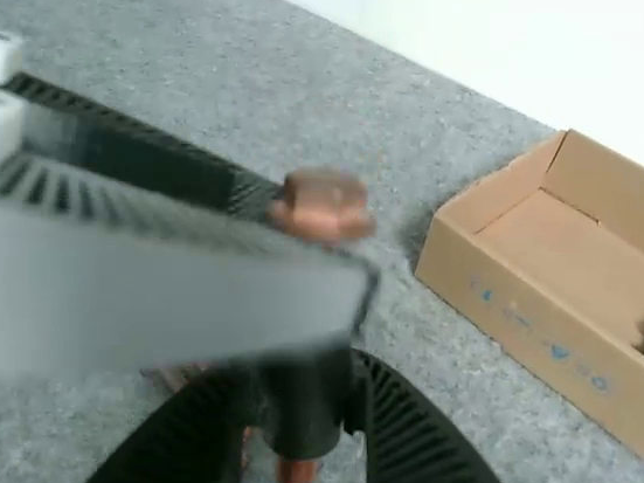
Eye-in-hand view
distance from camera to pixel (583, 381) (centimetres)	25
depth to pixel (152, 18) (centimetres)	56
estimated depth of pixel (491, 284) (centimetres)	27
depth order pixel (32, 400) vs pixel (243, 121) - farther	pixel (243, 121)
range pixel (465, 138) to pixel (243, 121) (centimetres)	19
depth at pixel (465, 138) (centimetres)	45
